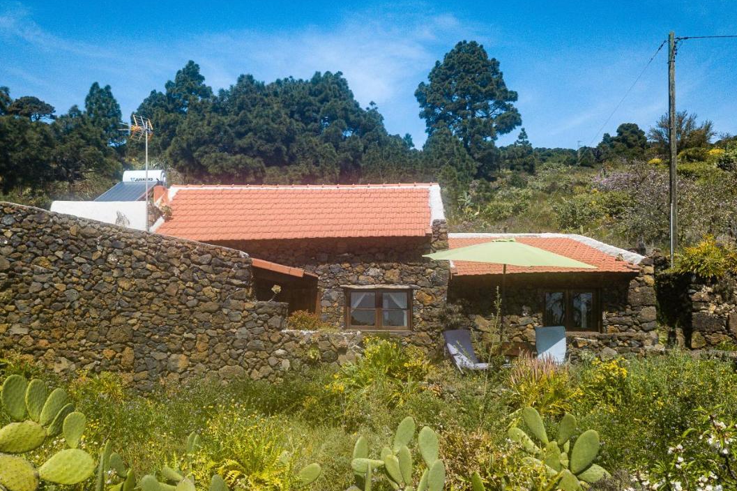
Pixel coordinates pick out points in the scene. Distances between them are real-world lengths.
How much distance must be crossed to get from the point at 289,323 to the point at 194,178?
1093 inches

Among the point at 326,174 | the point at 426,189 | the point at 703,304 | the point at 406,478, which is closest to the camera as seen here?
the point at 406,478

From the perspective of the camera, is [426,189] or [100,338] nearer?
[100,338]

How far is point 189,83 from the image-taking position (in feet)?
155

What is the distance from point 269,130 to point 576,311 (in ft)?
93.0

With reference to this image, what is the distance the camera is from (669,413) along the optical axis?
234 inches

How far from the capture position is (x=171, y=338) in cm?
924

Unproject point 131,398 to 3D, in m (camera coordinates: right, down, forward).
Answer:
(-4.03, 2.60, 8.60)

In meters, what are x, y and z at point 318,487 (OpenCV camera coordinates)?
(-0.53, 2.58, 5.47)

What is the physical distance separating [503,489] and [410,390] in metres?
4.33

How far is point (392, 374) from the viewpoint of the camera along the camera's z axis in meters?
9.35

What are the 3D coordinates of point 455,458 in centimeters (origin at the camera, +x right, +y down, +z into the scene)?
(80, 197, 481)

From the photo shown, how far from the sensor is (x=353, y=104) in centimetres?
4182

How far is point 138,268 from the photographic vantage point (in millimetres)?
9186

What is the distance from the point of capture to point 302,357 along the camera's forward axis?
9543 mm

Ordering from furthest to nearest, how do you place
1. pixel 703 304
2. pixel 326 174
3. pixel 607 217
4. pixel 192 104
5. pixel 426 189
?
1. pixel 192 104
2. pixel 326 174
3. pixel 607 217
4. pixel 426 189
5. pixel 703 304

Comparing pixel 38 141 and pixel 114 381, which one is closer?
pixel 114 381

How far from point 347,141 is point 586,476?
3531 centimetres

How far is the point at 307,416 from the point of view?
26.1 feet

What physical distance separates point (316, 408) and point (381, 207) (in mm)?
7294

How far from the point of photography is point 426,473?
4020 millimetres

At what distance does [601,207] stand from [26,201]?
27.8 m

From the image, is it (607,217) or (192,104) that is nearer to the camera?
(607,217)
